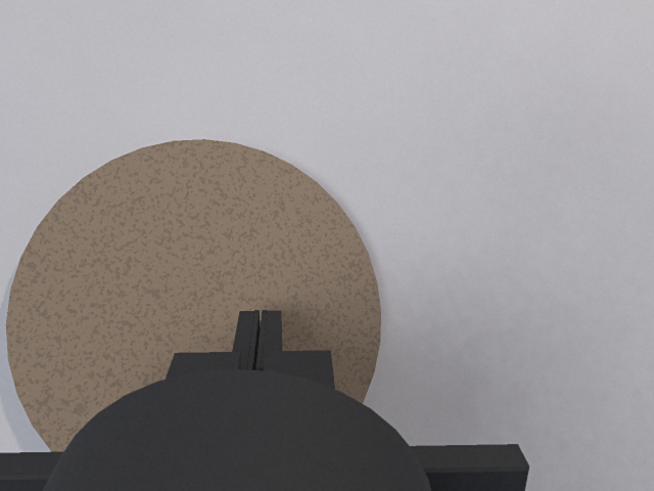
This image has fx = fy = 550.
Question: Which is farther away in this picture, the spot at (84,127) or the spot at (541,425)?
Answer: spot at (541,425)

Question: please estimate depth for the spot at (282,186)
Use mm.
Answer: 157

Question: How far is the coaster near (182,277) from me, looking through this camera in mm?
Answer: 147

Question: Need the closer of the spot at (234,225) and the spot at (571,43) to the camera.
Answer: spot at (234,225)

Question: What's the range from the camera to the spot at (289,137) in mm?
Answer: 164

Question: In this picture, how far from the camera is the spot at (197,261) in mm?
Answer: 149

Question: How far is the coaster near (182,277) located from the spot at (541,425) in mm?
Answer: 117

